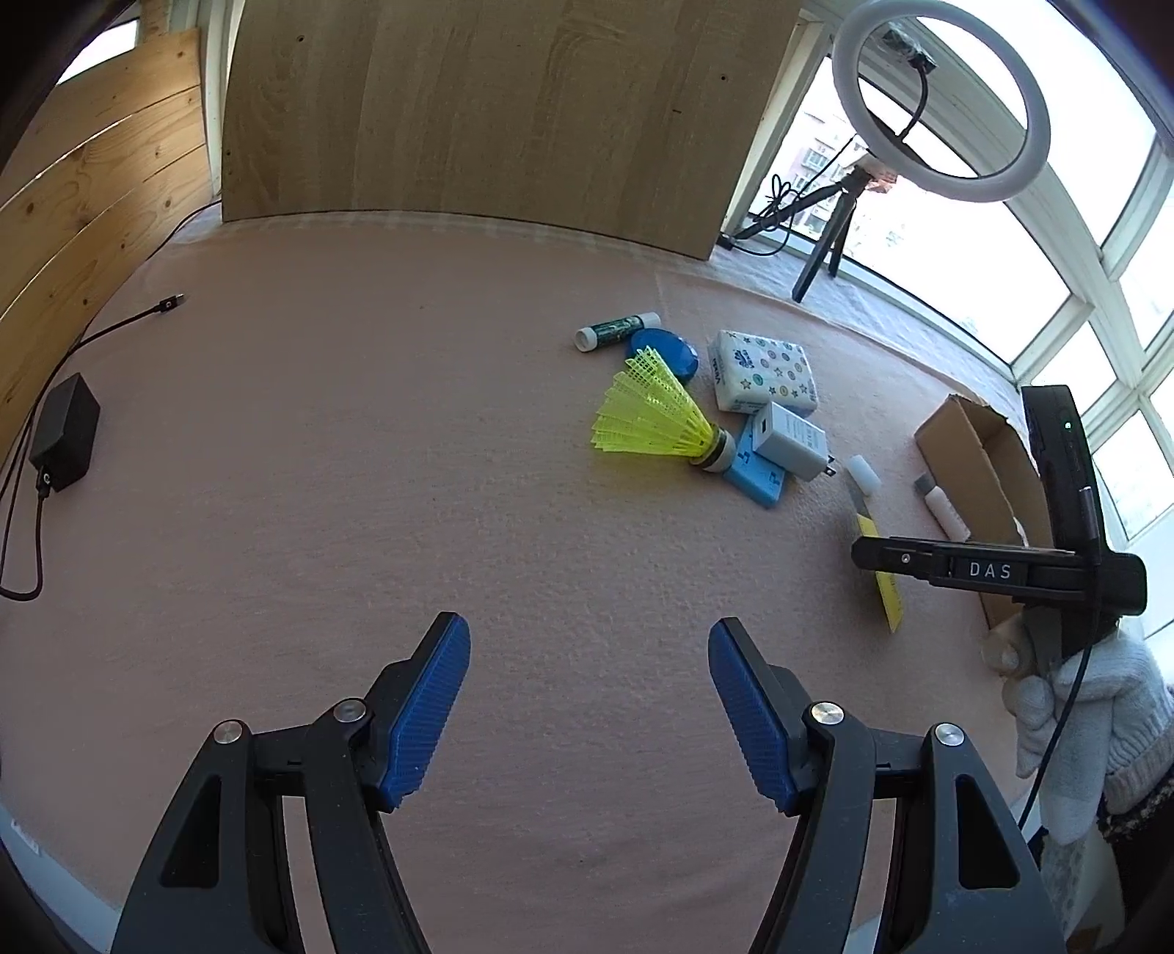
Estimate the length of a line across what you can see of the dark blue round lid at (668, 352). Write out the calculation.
True size: about 5.0 cm
Edge pixels: (632, 335), (697, 367)
Apparent size = sqrt((697 - 632)^2 + (367 - 335)^2) = 72 px
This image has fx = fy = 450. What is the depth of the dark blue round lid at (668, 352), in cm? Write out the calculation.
Distance from the camera = focal length * true size / apparent size = 450 * 5.0 / 72 = 31.2 cm
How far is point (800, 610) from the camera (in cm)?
22.8
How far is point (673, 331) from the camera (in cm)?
33.1
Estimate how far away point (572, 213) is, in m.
0.38
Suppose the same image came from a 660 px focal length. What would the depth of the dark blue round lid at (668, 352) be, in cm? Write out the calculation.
Distance from the camera = focal length * true size / apparent size = 660 * 5.0 / 72 = 45.8 cm
